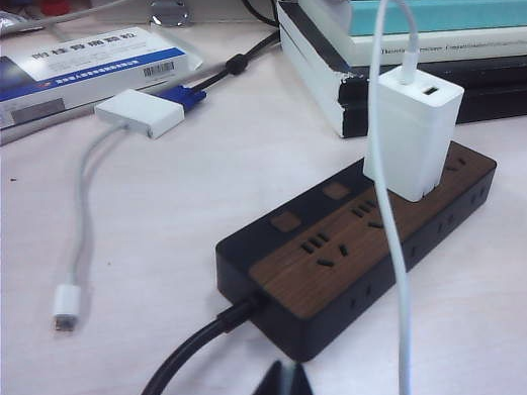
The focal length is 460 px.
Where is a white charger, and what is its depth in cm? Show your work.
Location: (417, 112)
Opposite edges: (392, 191), (424, 72)
Apparent size = sqrt((424 - 392)^2 + (191 - 72)^2) = 123 px
Physical size: about 7.3 cm
Depth = focal length * physical size / apparent size = 460 * 7.3 / 123 = 27.3 cm
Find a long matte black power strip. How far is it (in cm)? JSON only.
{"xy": [314, 259], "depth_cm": 23.7}
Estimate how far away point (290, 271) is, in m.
0.229
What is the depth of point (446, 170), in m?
0.307
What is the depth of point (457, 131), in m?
0.411
